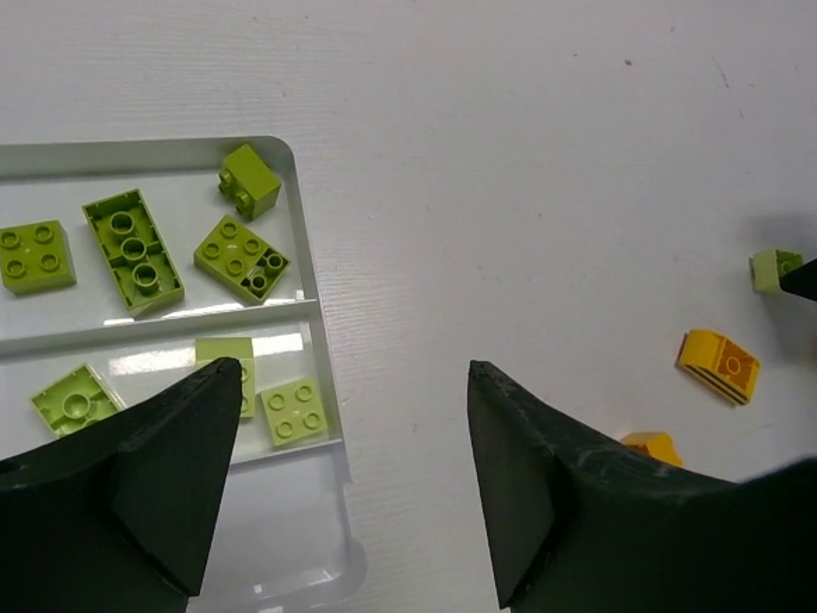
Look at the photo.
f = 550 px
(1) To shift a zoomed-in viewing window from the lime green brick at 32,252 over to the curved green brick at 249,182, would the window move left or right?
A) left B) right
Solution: B)
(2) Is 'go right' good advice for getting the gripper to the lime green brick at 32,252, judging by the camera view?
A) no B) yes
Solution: A)
